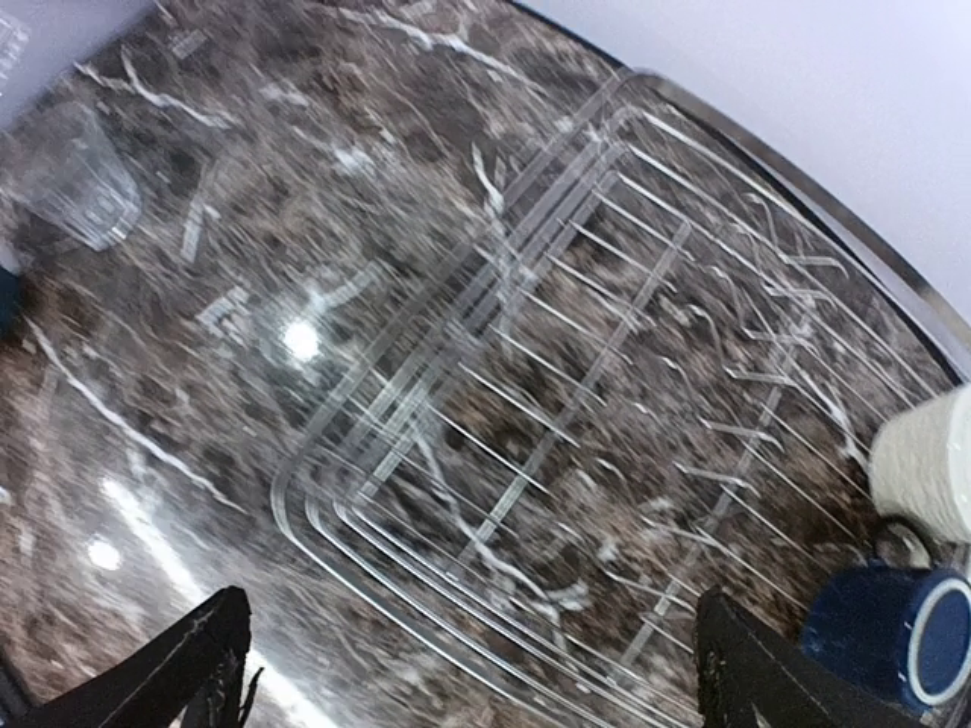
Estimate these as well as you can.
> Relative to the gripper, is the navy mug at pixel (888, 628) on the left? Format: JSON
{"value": false}
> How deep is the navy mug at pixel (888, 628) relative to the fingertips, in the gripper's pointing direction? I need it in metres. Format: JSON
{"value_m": 0.049}
